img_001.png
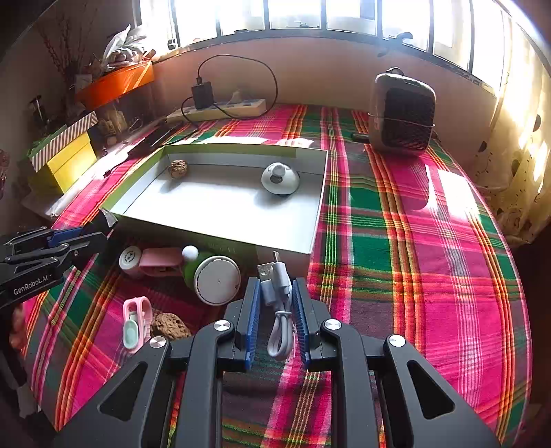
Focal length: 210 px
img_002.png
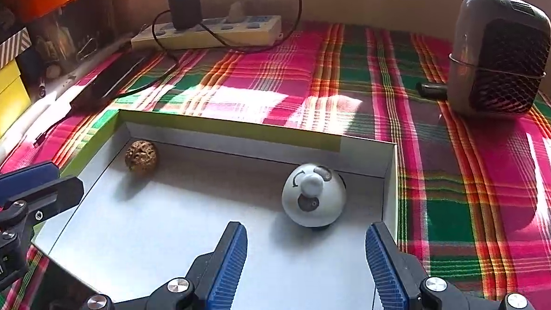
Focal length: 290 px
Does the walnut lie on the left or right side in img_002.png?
left
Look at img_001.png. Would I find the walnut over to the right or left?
left
